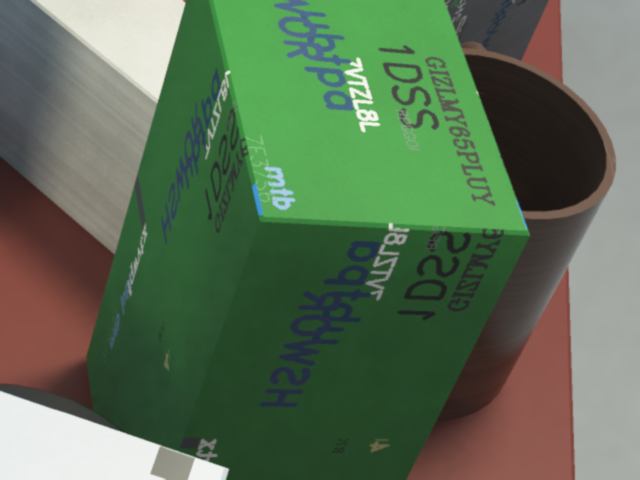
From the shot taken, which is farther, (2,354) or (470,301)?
(2,354)

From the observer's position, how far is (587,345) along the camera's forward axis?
1821mm

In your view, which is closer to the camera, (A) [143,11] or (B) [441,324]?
(B) [441,324]

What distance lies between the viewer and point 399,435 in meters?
0.466

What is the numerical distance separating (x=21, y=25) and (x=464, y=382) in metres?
0.182

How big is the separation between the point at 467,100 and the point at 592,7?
1842 millimetres

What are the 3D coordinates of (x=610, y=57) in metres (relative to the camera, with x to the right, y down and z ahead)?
(0.351, -0.221, 2.180)

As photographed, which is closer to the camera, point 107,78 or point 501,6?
point 107,78

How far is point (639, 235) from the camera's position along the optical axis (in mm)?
1963

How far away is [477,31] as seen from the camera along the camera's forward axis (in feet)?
2.135

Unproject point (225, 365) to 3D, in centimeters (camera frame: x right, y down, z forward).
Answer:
(-2.3, 3.0, 43.1)

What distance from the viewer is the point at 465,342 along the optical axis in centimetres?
44.3

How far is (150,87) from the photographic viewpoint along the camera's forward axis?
0.556m

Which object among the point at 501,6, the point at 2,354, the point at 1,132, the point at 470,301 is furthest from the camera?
the point at 501,6

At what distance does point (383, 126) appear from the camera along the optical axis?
0.429 metres

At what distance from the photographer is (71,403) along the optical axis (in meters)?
0.423

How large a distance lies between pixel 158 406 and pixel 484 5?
0.231 metres

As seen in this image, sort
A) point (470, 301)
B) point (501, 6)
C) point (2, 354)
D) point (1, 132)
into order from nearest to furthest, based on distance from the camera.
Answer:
point (470, 301) < point (2, 354) < point (1, 132) < point (501, 6)

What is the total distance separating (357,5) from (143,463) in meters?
0.210

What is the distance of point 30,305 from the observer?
575 mm

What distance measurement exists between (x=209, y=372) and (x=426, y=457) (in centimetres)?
16.1

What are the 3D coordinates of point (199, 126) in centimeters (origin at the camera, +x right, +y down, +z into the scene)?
(-3.0, -2.8, 44.9)

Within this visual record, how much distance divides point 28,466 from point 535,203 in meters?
0.348
